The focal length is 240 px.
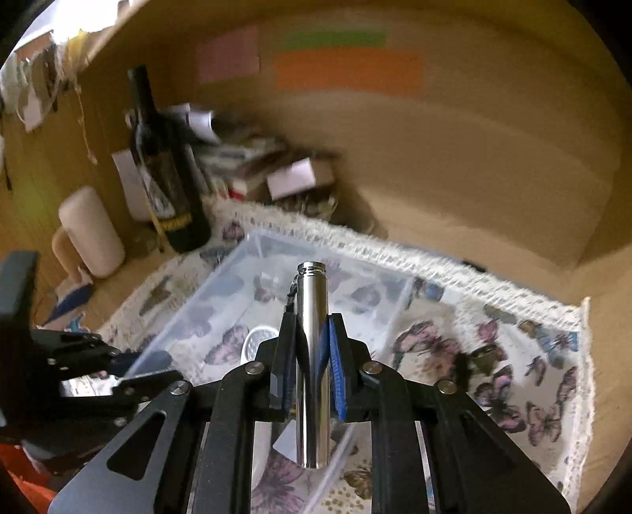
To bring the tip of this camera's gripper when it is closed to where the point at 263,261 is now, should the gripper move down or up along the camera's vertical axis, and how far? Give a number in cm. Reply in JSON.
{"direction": "up", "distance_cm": 3.8}

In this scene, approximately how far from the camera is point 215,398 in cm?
6.6

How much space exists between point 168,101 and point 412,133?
0.489 m

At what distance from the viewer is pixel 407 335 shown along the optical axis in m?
0.232

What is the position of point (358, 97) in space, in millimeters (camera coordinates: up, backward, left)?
(214, -261, -63)

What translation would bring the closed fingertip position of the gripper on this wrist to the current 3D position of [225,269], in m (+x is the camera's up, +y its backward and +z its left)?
(0.030, -0.086, 0.078)

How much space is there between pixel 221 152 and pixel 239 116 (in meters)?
0.115

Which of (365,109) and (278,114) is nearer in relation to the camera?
(365,109)

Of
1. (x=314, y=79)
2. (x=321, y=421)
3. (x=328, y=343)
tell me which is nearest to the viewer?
(x=321, y=421)

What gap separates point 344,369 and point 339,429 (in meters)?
0.135

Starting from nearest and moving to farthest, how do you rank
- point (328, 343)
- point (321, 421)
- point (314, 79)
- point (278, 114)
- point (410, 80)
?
point (321, 421)
point (328, 343)
point (410, 80)
point (314, 79)
point (278, 114)

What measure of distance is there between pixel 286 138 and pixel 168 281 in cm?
27.8

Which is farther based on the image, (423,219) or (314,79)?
(423,219)

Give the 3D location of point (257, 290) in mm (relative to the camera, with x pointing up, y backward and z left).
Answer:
(-32, -281, 61)

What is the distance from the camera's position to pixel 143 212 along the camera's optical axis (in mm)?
384

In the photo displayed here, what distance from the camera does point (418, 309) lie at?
0.828 ft

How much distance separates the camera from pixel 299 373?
101 mm

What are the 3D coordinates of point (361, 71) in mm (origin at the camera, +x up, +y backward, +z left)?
(240, -234, -65)

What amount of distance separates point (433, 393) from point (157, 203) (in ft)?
1.165

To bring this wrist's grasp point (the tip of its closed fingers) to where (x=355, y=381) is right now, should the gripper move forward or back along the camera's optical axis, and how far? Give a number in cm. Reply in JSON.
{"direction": "back", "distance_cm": 5.3}

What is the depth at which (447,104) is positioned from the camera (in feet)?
0.695

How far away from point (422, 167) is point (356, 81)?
0.144 m

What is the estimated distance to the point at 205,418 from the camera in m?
0.062

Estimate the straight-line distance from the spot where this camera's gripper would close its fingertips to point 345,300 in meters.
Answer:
0.144

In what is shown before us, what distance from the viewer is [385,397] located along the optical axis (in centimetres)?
6.4

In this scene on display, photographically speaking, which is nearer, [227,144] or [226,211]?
[227,144]

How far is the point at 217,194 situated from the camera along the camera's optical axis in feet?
1.112
